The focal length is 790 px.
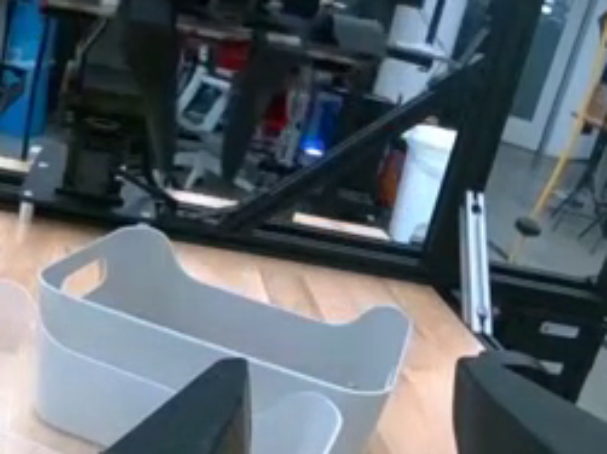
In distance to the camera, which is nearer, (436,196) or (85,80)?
(85,80)

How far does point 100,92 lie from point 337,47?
336 millimetres

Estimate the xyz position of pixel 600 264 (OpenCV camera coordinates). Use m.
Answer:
(0.343, 0.044, 0.908)

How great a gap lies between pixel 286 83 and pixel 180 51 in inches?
2.35

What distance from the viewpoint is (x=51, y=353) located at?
39.4 cm

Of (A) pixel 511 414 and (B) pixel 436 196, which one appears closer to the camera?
(A) pixel 511 414

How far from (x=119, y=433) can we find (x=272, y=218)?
44.9 cm

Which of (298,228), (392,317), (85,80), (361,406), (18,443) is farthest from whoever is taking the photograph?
(298,228)

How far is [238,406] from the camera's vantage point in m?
0.09

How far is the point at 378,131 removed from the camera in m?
0.77

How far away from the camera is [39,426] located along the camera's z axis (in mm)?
412

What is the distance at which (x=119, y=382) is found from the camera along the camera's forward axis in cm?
38.2

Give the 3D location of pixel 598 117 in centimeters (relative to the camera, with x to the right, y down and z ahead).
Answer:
(169.8, -63.0, 457.3)

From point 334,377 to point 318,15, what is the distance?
22.3cm

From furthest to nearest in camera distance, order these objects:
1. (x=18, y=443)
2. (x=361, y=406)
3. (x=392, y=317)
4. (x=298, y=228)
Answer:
(x=298, y=228), (x=392, y=317), (x=18, y=443), (x=361, y=406)

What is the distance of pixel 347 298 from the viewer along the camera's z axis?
730 mm

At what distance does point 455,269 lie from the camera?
81.2 centimetres

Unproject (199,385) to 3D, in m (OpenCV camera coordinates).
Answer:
(-0.013, 0.019, 0.093)

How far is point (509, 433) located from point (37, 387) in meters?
0.36

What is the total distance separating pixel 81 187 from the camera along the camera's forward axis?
736mm

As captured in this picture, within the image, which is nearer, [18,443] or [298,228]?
[18,443]

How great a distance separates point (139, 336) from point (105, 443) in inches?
2.54

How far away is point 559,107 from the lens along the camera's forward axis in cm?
464.3
